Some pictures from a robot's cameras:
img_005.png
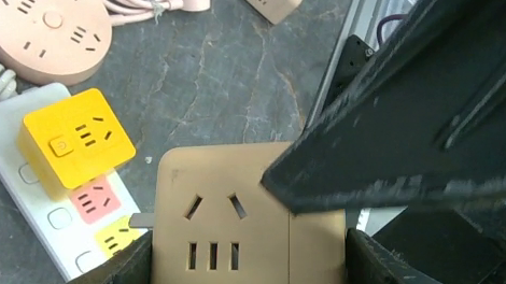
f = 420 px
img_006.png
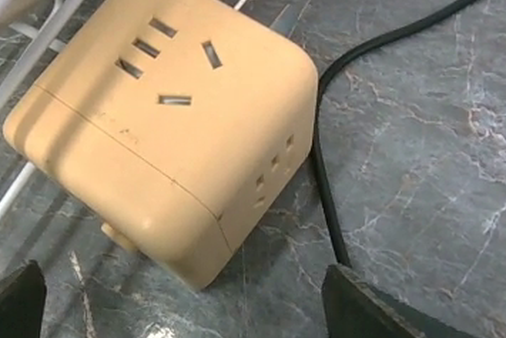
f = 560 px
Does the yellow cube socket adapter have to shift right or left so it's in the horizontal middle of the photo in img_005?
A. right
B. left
A
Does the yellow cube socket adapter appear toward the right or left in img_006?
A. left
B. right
A
